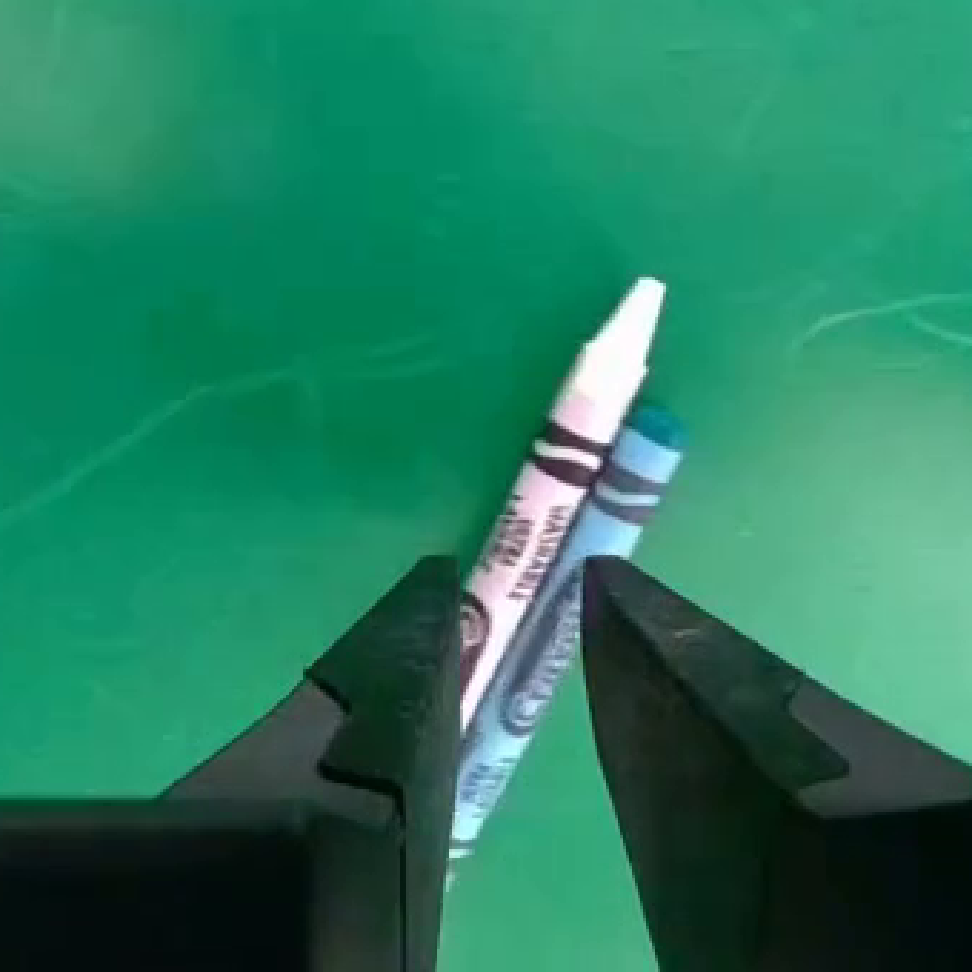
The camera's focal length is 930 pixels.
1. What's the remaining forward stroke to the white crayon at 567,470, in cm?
1.4 centimeters
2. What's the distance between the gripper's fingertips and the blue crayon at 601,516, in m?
0.018 meters
